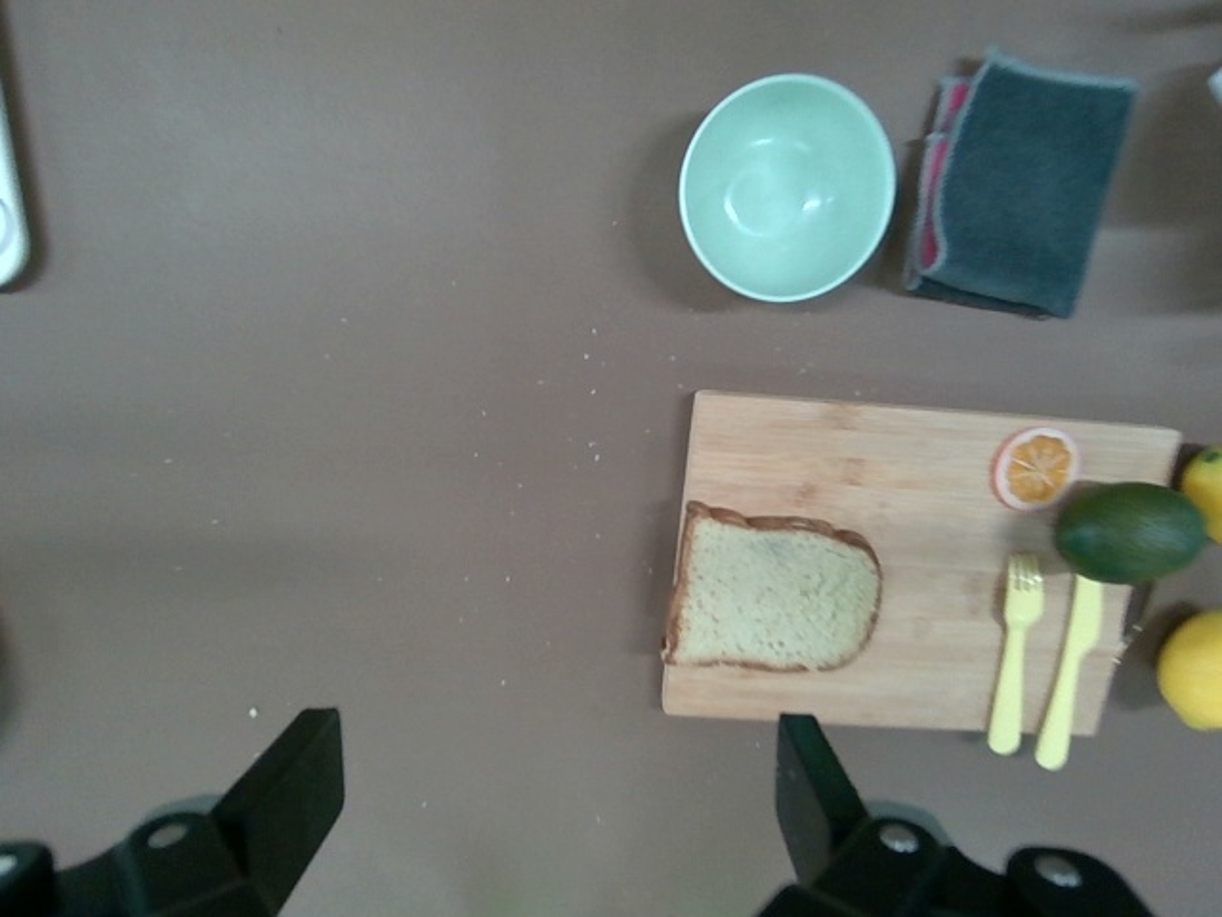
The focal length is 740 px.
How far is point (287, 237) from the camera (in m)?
0.460
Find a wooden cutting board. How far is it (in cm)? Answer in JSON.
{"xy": [898, 476], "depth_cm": 49.6}
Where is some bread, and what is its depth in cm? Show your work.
Position in the image: (778, 593)
Opposite edges: (678, 582), (877, 612)
Span in the image = sqrt((877 - 678)**2 + (612 - 582)**2) = 201 px
Physical span ~ 14.1 cm
Distance from the camera = focal length * physical span / span in the image = 740 * 14.1 / 201 = 51.9 cm
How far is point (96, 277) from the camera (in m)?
0.464
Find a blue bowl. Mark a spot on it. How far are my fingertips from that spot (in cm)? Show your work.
Where the fingertips would meet: pixel (567, 730), depth ~ 16.4 cm
Blue bowl: pixel (787, 180), depth ~ 44.4 cm
Ahead = object depth - fingertip depth = 44.4 - 16.4 = 28.0 cm
Right of the fingertips ~ 11.4 cm
Down from the fingertips ~ -22.9 cm
Distance = sqrt(ahead**2 + right**2 + down**2) = sqrt(28.0**2 + 11.4**2 + (-22.9)**2) = 37.9 cm
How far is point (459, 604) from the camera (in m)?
0.528
